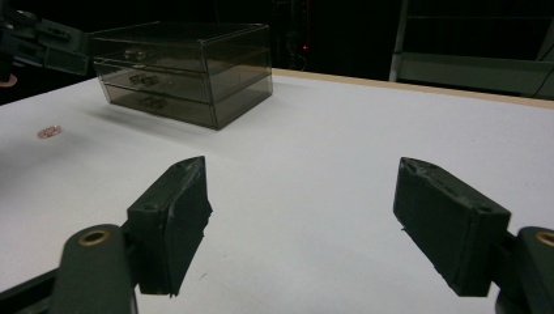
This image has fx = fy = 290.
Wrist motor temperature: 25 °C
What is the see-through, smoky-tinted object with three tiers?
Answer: A small set of drawers
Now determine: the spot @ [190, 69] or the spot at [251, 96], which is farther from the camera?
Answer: The spot at [251, 96].
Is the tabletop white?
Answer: Yes, it is.
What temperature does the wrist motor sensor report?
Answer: 25 °C
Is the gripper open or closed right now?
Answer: The gripper is open.
